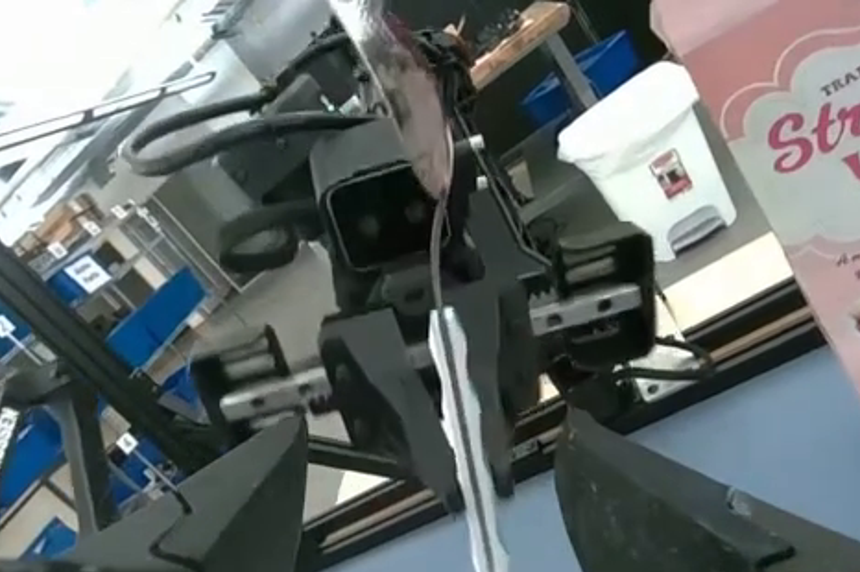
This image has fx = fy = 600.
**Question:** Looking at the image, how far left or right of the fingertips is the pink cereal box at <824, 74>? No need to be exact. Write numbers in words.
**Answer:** Right: seventeen centimetres

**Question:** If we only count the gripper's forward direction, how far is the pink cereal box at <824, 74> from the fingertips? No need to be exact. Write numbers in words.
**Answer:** Seventeen centimetres

